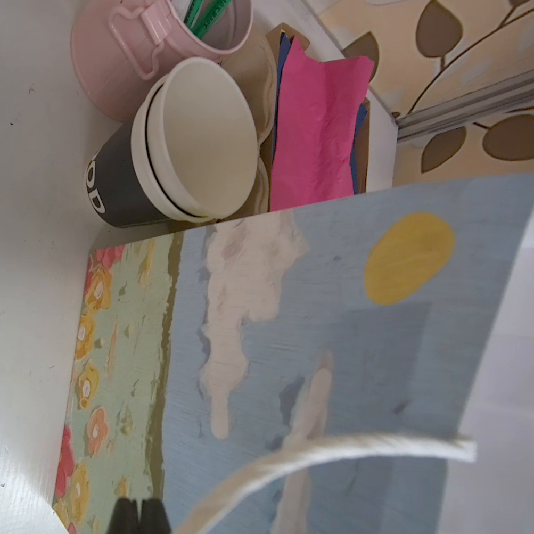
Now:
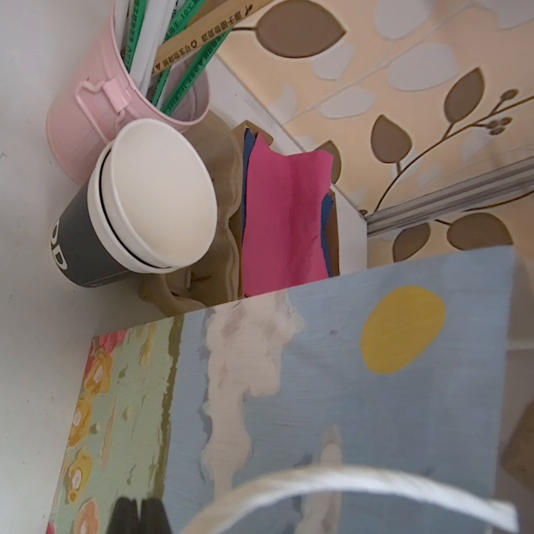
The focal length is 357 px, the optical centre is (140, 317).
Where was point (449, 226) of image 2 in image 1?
[487, 130]
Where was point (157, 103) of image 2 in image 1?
[192, 22]
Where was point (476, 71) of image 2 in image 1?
out of view
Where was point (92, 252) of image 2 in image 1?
[133, 199]
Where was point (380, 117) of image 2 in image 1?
[431, 2]
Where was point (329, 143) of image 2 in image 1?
[368, 35]
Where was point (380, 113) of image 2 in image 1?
[431, 0]
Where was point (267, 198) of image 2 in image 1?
[298, 115]
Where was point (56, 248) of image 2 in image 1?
[93, 192]
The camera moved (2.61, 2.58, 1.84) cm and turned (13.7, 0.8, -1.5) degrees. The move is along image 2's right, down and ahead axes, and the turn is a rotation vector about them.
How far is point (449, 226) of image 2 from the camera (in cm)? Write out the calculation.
Same point in image 1: (487, 130)
Lens distortion: small, but non-square pixels can throw off triangulation
Depth: about 67.5 cm
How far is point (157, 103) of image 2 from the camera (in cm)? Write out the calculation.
Same point in image 1: (192, 22)
Lens distortion: small, but non-square pixels can throw off triangulation
Depth: about 29.3 cm
